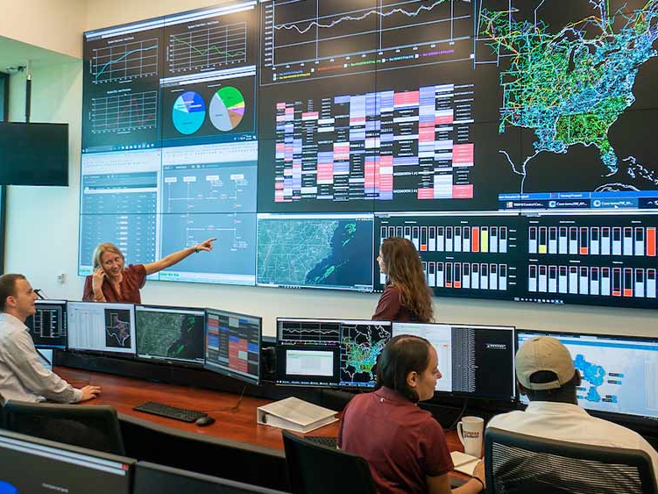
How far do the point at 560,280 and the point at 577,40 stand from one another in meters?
1.37

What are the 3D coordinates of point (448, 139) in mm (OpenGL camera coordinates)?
(757, 681, -3876)

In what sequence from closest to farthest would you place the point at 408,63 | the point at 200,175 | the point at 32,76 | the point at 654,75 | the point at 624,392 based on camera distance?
the point at 624,392 → the point at 654,75 → the point at 408,63 → the point at 200,175 → the point at 32,76

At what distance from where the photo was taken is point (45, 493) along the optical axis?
3.50 feet

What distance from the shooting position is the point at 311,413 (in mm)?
2521

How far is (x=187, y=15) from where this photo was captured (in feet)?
16.4

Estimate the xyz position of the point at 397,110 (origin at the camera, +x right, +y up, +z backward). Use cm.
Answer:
(45, 91, -405)

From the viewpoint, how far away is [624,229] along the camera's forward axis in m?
3.39

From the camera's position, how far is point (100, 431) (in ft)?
5.78

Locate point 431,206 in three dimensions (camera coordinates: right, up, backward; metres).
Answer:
(0.66, 0.26, -3.94)

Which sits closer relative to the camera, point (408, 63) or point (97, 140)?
point (408, 63)

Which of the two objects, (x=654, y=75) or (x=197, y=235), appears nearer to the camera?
(x=654, y=75)

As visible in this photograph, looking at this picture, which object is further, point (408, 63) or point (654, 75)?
point (408, 63)

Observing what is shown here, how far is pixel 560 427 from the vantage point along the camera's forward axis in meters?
1.65

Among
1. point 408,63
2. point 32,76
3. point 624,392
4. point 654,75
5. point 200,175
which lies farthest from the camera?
point 32,76

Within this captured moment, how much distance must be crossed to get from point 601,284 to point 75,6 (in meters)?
5.04

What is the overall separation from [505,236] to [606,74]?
105 centimetres

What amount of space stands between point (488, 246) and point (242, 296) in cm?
196

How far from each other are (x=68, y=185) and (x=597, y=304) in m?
4.62

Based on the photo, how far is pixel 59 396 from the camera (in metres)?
2.65

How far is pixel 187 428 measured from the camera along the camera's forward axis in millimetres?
2434

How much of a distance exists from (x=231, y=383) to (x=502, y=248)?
1828mm

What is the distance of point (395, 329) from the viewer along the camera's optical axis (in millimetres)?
2575
